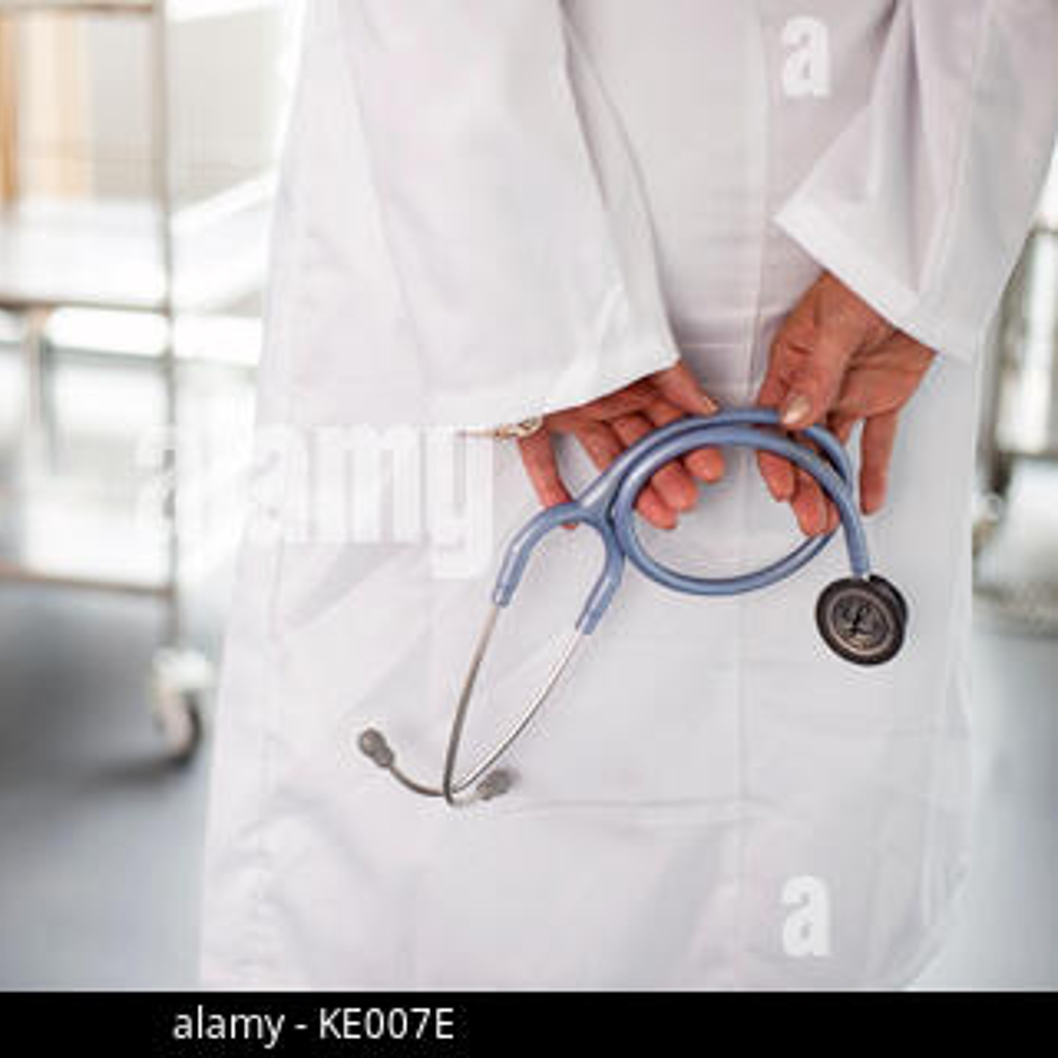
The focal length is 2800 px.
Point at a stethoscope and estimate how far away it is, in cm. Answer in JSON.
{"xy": [613, 520], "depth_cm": 130.1}
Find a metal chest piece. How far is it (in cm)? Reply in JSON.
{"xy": [864, 619], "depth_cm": 129.5}
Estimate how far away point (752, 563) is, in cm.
133.5
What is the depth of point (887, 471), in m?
1.334
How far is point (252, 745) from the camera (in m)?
1.389
